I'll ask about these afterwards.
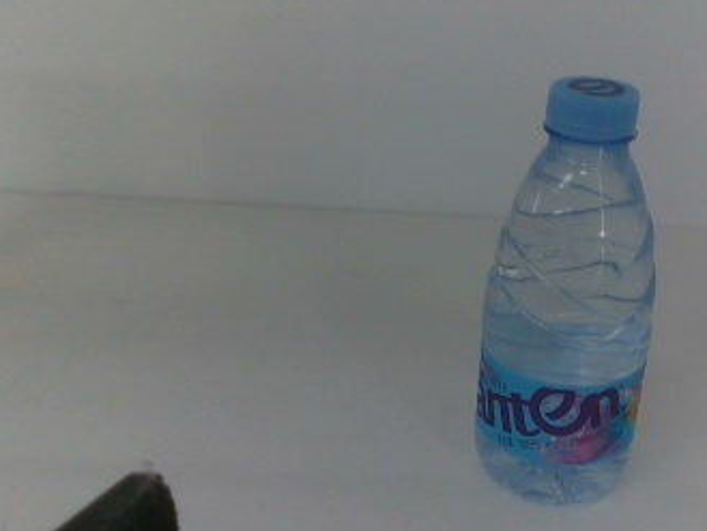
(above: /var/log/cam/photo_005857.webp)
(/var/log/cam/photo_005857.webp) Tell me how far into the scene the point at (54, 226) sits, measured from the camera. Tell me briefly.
Roughly 0.622 m from the viewpoint.

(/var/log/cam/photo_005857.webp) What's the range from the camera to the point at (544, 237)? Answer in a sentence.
I'd estimate 0.347 m.

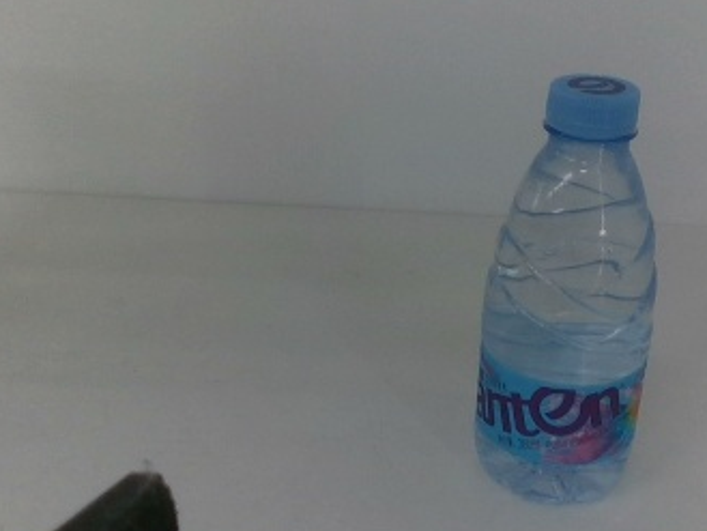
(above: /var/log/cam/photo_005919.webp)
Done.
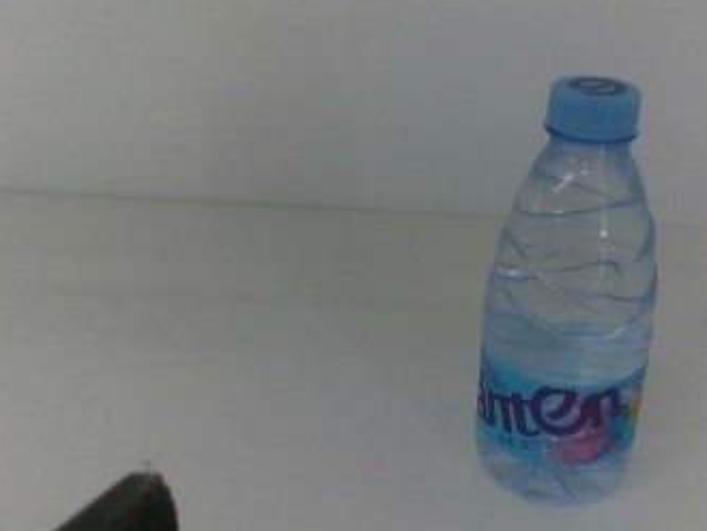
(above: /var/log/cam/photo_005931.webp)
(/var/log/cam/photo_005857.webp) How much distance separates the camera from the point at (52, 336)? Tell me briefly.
Looks like 0.506 m.

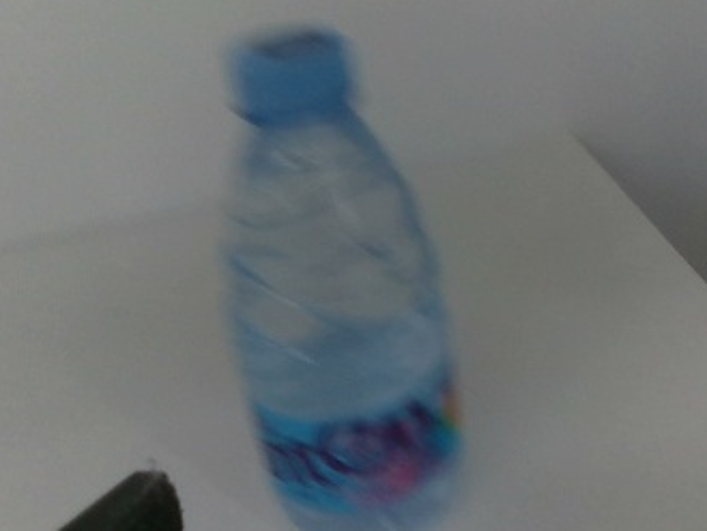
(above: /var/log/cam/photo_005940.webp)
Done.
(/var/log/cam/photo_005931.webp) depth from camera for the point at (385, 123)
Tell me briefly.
0.624 m.

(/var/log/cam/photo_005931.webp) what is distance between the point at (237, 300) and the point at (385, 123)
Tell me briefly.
Around 0.160 m.

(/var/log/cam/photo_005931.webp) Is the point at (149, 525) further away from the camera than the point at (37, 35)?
No.

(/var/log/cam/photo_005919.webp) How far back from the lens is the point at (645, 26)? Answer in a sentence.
It's roughly 0.577 m from the lens.

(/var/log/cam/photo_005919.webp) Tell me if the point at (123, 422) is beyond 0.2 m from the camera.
Yes.

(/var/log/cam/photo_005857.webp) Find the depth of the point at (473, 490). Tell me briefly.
Close to 0.403 m.

